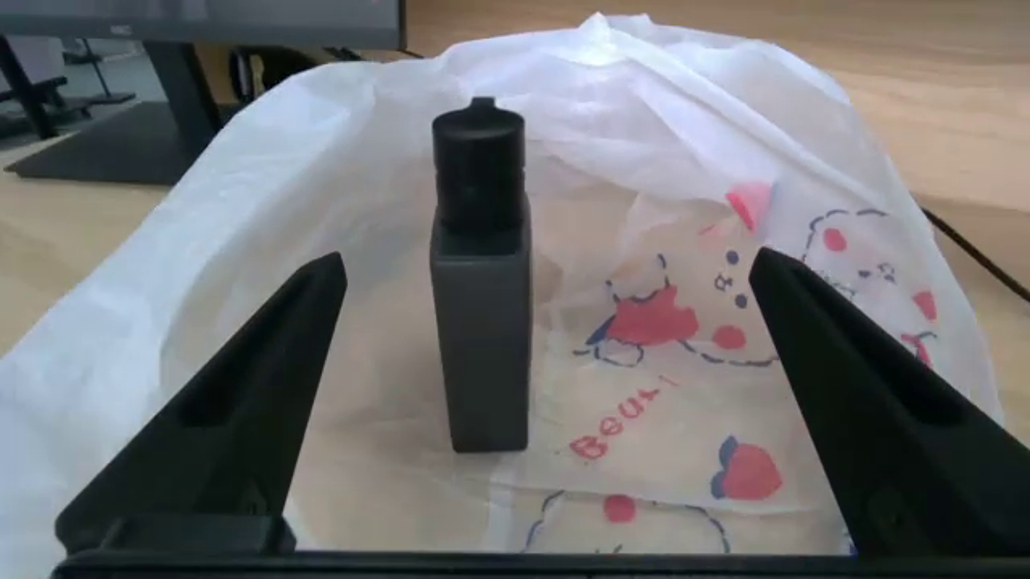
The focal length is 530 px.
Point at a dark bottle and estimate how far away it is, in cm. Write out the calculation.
Location: (480, 306)
Endpoints: (432, 277), (530, 274)
Apparent span = sqrt((530 - 432)^2 + (277 - 274)^2) = 98 px
True span: about 3.1 cm
Distance from the camera = focal length * true span / apparent span = 530 * 3.1 / 98 = 16.8 cm
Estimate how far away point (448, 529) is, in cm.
19.4
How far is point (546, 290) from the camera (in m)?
0.299
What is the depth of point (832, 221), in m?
0.226
